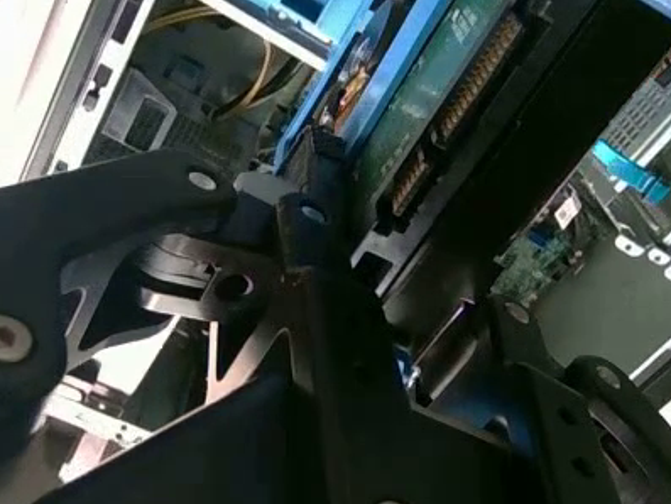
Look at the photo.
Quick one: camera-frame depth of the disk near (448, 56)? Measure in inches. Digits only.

5.0

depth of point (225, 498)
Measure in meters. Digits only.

0.067

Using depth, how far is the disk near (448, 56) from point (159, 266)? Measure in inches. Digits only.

2.6

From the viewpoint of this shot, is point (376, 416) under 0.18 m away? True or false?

true

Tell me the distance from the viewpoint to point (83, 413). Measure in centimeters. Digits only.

39.6

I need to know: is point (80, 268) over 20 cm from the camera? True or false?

false

